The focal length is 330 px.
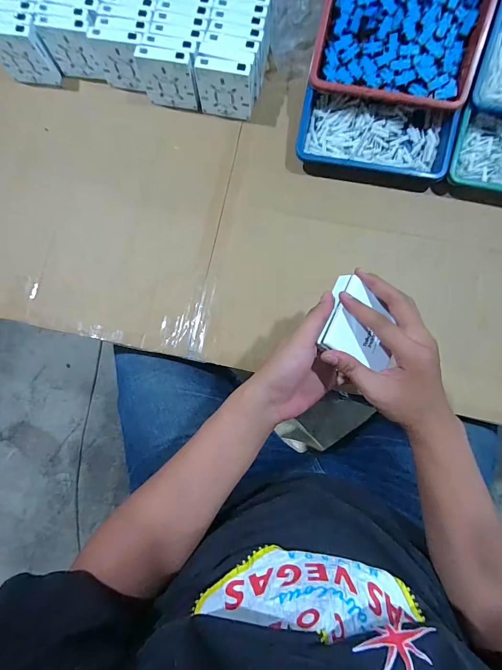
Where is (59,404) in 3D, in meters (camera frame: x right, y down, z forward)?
(-0.720, 0.260, 1.234)

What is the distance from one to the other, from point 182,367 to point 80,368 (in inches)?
35.95

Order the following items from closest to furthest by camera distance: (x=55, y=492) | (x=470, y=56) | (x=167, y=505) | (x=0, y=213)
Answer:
(x=167, y=505) < (x=470, y=56) < (x=0, y=213) < (x=55, y=492)

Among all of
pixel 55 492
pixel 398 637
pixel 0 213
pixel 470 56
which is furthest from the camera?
pixel 55 492

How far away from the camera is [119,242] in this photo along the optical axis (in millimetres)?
549

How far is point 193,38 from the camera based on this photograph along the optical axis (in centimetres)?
49.3

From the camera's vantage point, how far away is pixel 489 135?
51.1 cm

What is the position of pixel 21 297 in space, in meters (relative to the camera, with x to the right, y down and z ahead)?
(-0.372, -0.061, 0.532)

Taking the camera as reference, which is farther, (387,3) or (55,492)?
(55,492)

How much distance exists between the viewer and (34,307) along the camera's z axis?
52.7 cm

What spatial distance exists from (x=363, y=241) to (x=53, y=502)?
1341 millimetres

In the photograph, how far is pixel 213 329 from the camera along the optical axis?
0.515 metres

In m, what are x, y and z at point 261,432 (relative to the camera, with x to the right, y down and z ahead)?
(0.011, 0.102, 0.344)

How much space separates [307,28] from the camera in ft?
1.761

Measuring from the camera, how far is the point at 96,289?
1.788ft

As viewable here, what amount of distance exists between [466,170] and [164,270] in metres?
0.511

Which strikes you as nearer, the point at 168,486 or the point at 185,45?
the point at 168,486

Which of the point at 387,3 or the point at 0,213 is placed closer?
the point at 387,3

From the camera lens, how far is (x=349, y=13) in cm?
48.1

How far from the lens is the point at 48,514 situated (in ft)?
3.884

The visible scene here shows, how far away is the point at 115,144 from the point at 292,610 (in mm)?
611

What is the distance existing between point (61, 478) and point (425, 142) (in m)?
1.434

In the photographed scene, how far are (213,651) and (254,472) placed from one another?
0.211 m
